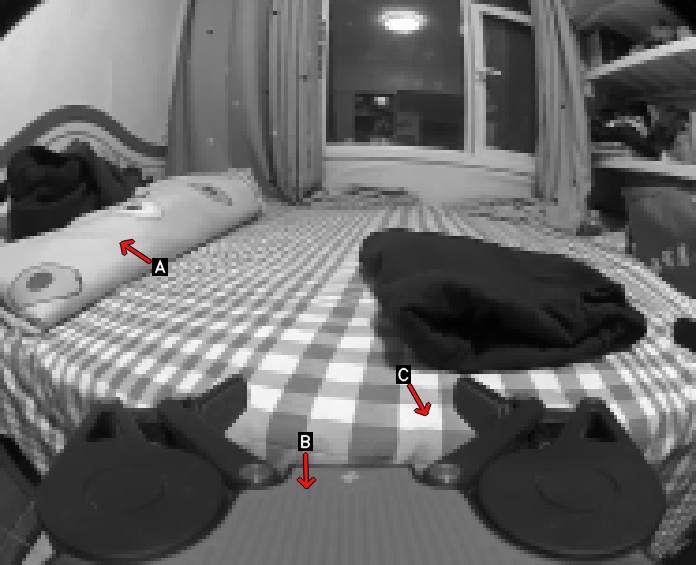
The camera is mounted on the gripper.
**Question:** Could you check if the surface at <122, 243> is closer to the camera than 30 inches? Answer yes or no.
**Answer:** Yes

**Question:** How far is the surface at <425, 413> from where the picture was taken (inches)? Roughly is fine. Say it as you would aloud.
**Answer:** Nine inches

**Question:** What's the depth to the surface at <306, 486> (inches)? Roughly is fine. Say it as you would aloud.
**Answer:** Two inches

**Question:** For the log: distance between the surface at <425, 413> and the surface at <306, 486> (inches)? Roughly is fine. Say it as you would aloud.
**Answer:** Eight inches

